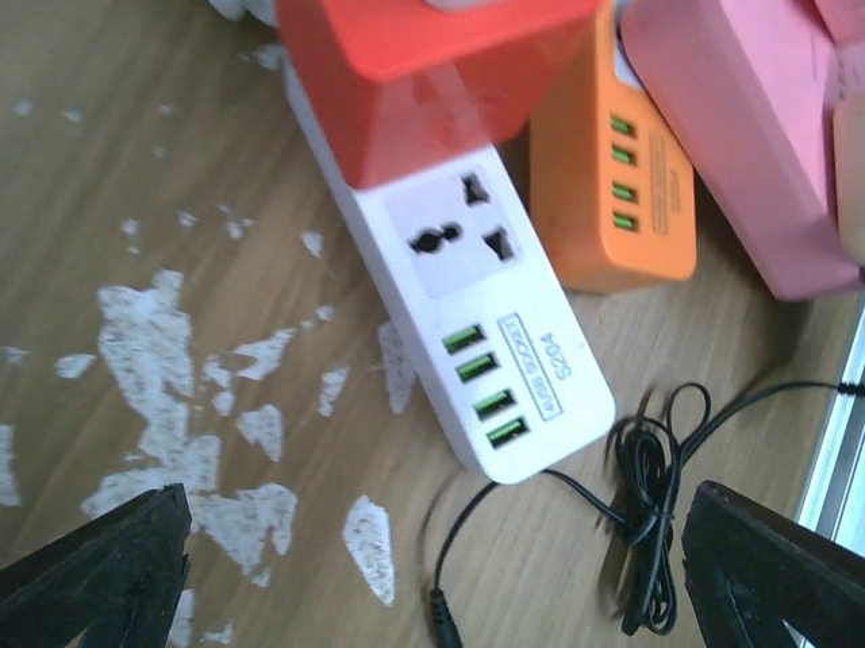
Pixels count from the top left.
If the white power strip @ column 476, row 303 and the red cube socket were lined up directly in front of the lens without changing how far each is from it, which would stay fully visible, the red cube socket or the white power strip? The red cube socket.
In a camera coordinate system whose z axis points into the scene, would the red cube socket sit at a higher z than the white power strip? No.
